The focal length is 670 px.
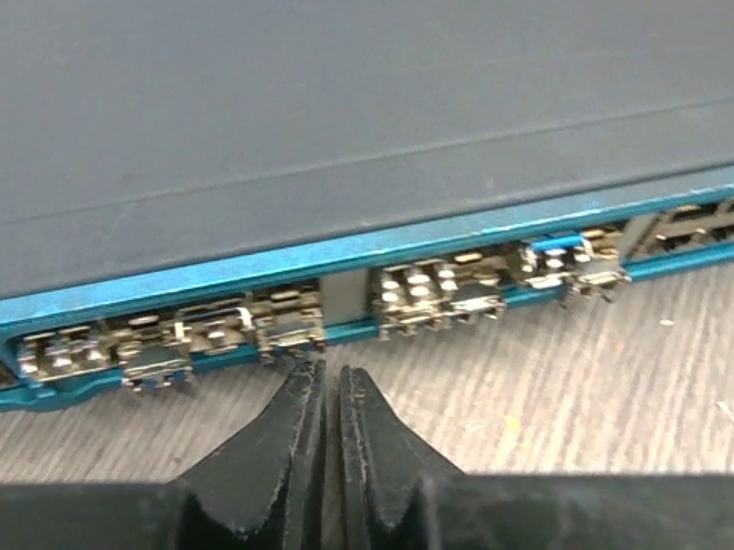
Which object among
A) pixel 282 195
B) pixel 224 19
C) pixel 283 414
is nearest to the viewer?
pixel 283 414

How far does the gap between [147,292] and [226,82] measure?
52 mm

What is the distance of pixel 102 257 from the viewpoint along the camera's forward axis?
119 millimetres

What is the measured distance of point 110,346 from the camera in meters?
0.125

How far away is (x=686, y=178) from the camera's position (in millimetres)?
134

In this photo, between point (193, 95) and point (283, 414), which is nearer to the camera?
point (283, 414)

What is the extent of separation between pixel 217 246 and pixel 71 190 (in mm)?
32

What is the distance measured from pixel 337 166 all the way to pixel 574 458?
0.082 meters

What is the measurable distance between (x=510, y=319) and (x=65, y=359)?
0.102 m

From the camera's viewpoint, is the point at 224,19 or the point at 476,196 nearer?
the point at 476,196

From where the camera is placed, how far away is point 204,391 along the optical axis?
15.1cm

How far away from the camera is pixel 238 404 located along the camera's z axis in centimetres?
15.0

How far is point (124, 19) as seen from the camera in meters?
0.151

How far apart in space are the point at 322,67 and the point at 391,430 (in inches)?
3.28

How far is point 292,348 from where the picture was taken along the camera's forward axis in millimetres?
139

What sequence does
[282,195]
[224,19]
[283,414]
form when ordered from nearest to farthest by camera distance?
[283,414] < [282,195] < [224,19]

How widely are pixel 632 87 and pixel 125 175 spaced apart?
10.7 centimetres

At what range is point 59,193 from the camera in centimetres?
12.5

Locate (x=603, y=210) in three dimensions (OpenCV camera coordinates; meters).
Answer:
(0.045, -0.012, 0.129)

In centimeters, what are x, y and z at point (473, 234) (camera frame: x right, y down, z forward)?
(1.9, -0.7, 12.4)

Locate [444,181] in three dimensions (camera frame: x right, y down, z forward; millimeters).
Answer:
(15, -18, 131)

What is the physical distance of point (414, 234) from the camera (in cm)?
12.3

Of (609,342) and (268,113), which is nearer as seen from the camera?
(268,113)
